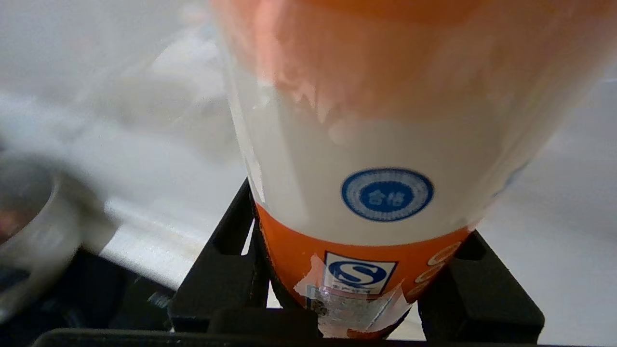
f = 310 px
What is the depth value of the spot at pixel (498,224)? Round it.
0.26 m
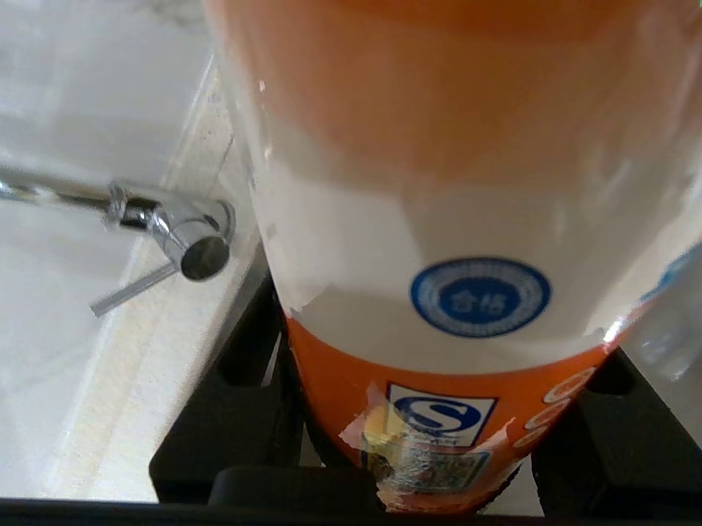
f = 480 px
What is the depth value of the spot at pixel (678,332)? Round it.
0.42 m
